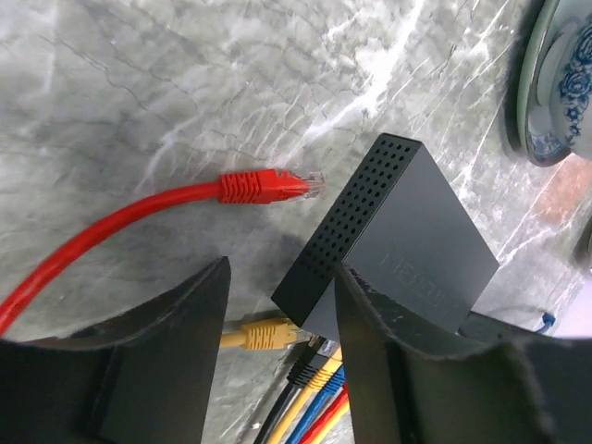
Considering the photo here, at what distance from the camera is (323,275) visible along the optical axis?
0.149m

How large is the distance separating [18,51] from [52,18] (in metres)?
0.012

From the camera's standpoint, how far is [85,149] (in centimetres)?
10.8

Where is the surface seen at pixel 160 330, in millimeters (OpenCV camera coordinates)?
(-28, 22, 76)

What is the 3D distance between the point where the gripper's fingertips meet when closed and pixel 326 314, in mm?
29

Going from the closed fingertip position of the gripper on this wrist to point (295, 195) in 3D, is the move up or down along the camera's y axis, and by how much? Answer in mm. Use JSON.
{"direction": "up", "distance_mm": 29}

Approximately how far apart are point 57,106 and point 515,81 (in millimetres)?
258

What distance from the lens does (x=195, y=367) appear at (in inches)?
3.90

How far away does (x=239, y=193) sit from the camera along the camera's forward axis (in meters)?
0.132

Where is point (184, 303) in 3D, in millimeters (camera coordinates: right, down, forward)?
(-29, 21, 94)

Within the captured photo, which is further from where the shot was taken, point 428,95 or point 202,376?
point 428,95

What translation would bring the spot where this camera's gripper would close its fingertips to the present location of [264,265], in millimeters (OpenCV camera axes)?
(-8, 1, 18)

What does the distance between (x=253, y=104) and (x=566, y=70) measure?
0.634 ft

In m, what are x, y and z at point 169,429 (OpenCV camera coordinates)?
(-0.028, 0.046, 0.081)

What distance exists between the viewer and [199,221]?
14.0cm

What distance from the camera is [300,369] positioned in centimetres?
19.0

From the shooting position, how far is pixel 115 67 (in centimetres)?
10.5

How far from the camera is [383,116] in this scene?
0.578 ft

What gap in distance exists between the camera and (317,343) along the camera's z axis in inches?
7.47

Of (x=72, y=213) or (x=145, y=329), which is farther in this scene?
(x=72, y=213)

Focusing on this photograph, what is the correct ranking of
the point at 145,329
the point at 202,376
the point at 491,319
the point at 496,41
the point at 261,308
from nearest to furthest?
the point at 145,329
the point at 202,376
the point at 261,308
the point at 496,41
the point at 491,319

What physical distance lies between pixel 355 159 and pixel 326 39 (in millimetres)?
56

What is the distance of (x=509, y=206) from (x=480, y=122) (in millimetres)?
108

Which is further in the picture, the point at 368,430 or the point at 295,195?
the point at 295,195

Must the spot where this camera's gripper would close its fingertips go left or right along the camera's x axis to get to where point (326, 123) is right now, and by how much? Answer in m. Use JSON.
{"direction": "right", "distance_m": 0.020}

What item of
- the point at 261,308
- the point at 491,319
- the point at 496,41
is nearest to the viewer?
the point at 261,308
